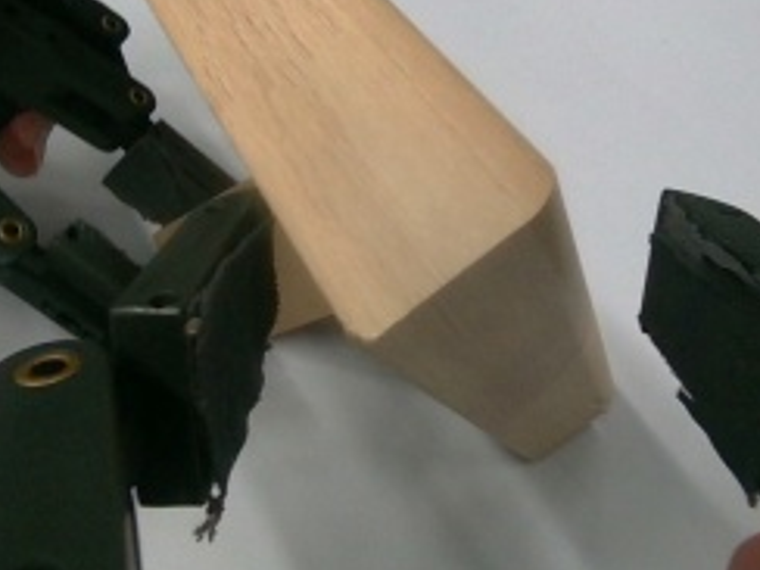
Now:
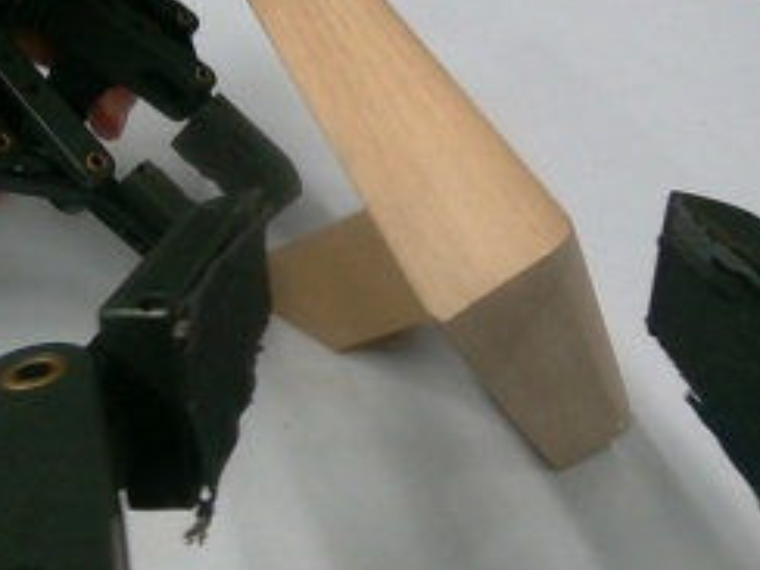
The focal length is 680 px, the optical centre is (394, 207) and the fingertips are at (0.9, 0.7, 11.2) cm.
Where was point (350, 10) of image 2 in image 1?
out of view
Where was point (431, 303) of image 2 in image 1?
[351, 319]
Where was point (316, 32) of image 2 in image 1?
out of view
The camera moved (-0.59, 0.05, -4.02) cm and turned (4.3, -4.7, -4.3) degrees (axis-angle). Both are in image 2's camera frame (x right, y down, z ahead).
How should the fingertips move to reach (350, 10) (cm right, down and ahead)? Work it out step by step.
Match in image 1: out of view, so can't triangulate
Estimated depth ≈ 16.0 cm
Right of the camera = (x - centre x) · depth / focal length = (350 - 394) · 16.0 / 680 = -1.0 cm
Down from the camera = (y - centre y) · depth / focal length = (10 - 207) · 16.0 / 680 = -4.6 cm
Offset = (right, down, depth) - fingertips = (-1.0, -4.6, 16.0) - (0.9, 0.7, 11.2) = (-1.9, -5.3, 4.8) cm
Would closing now pinch that exact spot? no
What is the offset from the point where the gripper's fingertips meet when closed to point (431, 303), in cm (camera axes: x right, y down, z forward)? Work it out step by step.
Match in image 1: (351, 319)
Lens distortion: small
With the camera's turn undone = (351, 319) rotated by (-4.3, 4.7, 4.3) degrees = (396, 370)
Shift in y = 370 - 303 = 67 px
Pixels from centre = 370 - 207 = 163 px
Depth = (focal length · move down - pixels from centre · move ahead) / shift = (680 · 0.05 - 163 · (-4.02)) / 67 = (34 - (-655.26)) / 67 = 689.26 / 67 = 10.3 cm
Right of the camera = (x - centre x) · depth / focal length = (431 - 394) · 10.3 / 680 = 0.6 cm
Down from the camera = (y - centre y) · depth / focal length = (303 - 207) · 10.3 / 680 = 1.5 cm
Offset = (right, down, depth) - fingertips = (0.6, 1.5, 10.3) - (0.9, 0.7, 11.2) = (-0.3, 0.8, -0.9) cm
Would closing now pinch that exact spot? yes
